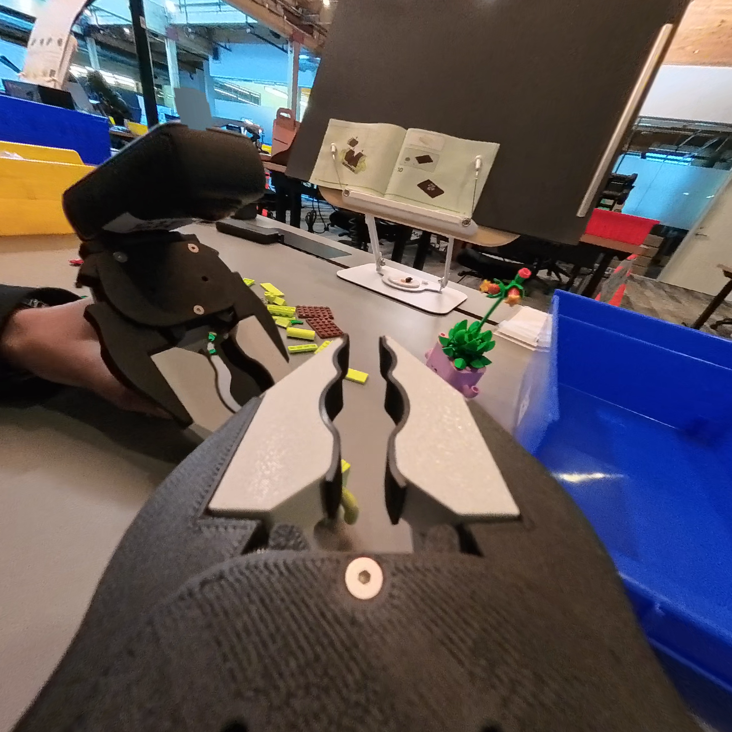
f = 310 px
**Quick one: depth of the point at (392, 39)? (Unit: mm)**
455 mm

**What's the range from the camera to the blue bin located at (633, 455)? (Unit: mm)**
284 mm

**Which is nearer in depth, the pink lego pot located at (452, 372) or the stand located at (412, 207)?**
the pink lego pot

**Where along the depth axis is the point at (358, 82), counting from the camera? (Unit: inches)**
18.8 in

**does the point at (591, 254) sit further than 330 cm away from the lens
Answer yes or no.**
no

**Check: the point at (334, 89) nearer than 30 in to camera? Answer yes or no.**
yes

